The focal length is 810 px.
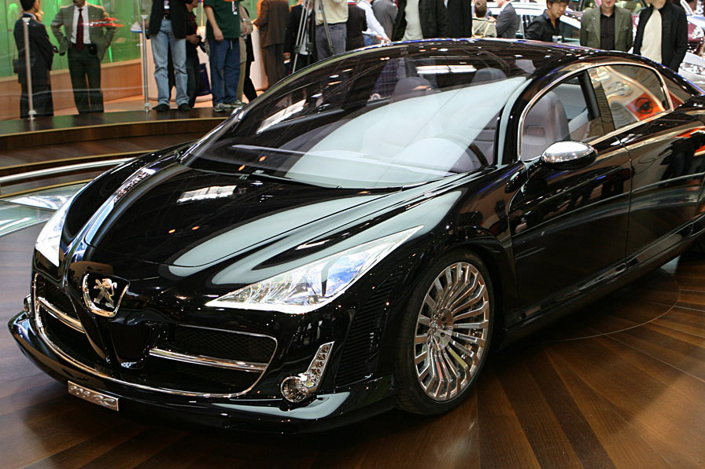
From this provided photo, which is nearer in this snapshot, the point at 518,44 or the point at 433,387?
the point at 433,387

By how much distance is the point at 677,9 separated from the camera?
7261 millimetres

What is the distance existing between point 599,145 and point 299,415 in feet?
6.12

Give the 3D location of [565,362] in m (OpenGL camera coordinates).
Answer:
(0.86, -0.52, -3.28)

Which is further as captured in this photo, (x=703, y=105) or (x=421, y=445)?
(x=703, y=105)

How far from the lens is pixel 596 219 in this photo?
11.0 feet

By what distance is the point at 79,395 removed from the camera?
8.44ft

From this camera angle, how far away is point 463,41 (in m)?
3.79

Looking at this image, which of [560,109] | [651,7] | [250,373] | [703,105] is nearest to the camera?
[250,373]

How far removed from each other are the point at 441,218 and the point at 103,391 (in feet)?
3.91

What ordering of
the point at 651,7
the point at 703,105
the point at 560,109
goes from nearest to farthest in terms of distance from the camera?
1. the point at 560,109
2. the point at 703,105
3. the point at 651,7

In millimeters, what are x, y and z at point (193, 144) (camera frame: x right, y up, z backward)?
(-694, 393, -3575)

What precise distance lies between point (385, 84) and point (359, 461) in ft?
5.42

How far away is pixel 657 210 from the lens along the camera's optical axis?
12.6 ft

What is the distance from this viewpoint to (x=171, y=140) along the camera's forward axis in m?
8.44

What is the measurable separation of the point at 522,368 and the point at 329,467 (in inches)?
41.4

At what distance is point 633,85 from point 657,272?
1156 mm

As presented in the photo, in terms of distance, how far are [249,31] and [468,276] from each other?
7.62 metres

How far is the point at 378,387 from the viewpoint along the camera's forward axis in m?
2.49

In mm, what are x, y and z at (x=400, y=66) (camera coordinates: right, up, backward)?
(211, 735, -3551)

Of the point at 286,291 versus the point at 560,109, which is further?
the point at 560,109

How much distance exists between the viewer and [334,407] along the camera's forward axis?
239 centimetres

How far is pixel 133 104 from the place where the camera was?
952 cm
